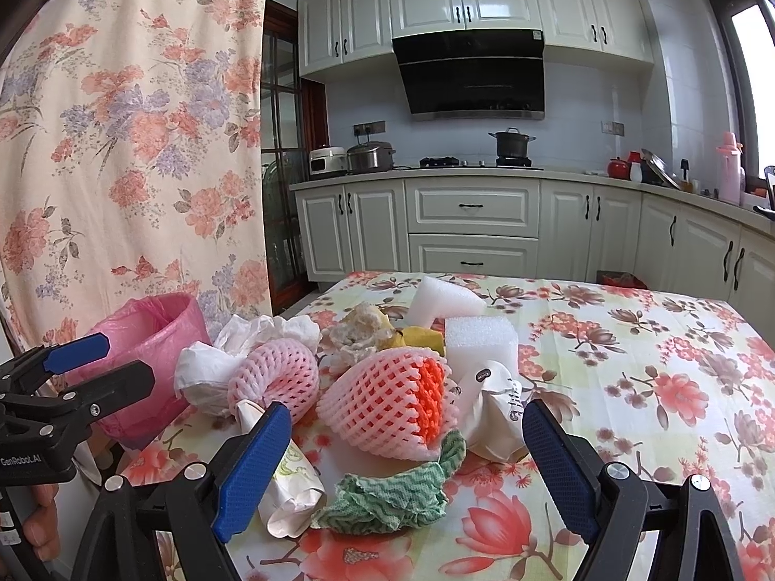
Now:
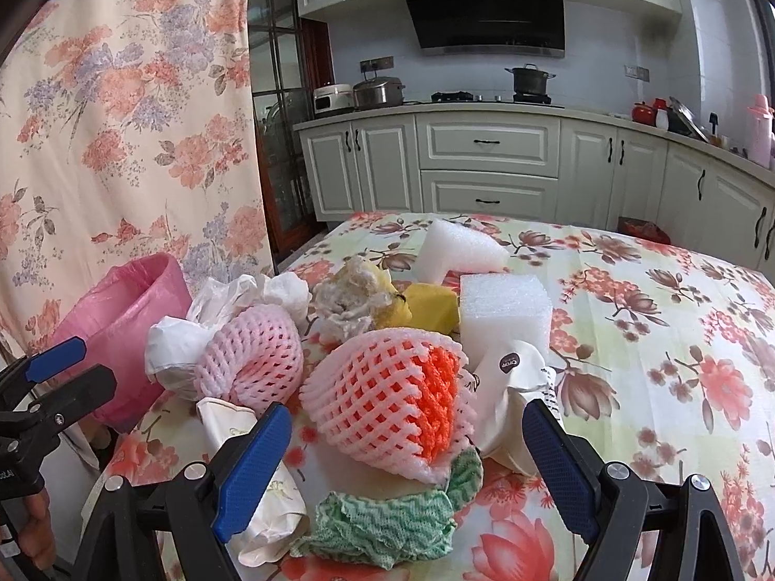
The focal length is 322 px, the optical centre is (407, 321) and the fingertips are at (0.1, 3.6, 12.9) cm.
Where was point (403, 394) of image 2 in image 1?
[405, 388]
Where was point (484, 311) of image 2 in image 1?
[464, 342]
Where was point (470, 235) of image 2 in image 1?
[454, 289]
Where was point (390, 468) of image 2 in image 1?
[394, 449]
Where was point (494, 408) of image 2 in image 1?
[472, 406]
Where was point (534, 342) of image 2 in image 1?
[503, 363]
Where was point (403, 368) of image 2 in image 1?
[404, 370]
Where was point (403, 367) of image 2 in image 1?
[404, 370]
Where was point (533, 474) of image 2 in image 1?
[508, 462]
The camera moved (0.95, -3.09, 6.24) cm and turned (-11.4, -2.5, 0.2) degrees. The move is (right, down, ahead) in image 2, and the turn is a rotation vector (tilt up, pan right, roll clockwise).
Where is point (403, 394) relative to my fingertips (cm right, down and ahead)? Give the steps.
Same point in image 1: (405, 388)
Lens distortion: small
Without the rotation = (405, 388) rotated by (11.4, 2.5, -0.2) degrees = (419, 323)
Parallax in y = 323 - 394 = -71 px
Pixels from centre = 323 - 321 = 2 px
Depth = (focal length * move down - pixels from centre * move ahead) / parallax = (322 * (-3.09) - 2 * 6.24) / (-71) = (-994.98 - 12.48) / (-71) = -1007.46 / (-71) = 14.2 cm
Right of the camera = (x - centre x) * depth / focal length = (403 - 407) * 14.2 / 322 = -0.2 cm
Down from the camera = (y - centre y) * depth / focal length = (394 - 321) * 14.2 / 322 = 3.2 cm
Offset = (right, down, depth) - fingertips = (-0.2, 3.2, 14.2) - (0.1, 3.6, 12.9) = (-0.3, -0.4, 1.3) cm
Would closing now pinch that exact spot? maybe
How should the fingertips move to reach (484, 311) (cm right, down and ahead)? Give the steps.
Same point in image 1: (464, 342)
Lens distortion: small
Without the rotation = (464, 342) rotated by (11.4, 2.5, -0.2) degrees = (479, 277)
Parallax in y = 277 - 311 = -34 px
Pixels from centre = 277 - 321 = -44 px
Depth = (focal length * move down - pixels from centre * move ahead) / parallax = (322 * (-3.09) - (-44) * 6.24) / (-34) = (-994.98 - (-274.56)) / (-34) = -720.42 / (-34) = 21.2 cm
Right of the camera = (x - centre x) * depth / focal length = (484 - 407) * 21.2 / 322 = 5.1 cm
Down from the camera = (y - centre y) * depth / focal length = (311 - 321) * 21.2 / 322 = -0.7 cm
Offset = (right, down, depth) - fingertips = (5.1, -0.7, 21.2) - (0.1, 3.6, 12.9) = (5.0, -4.3, 8.3) cm
Would closing now pinch that exact spot? no
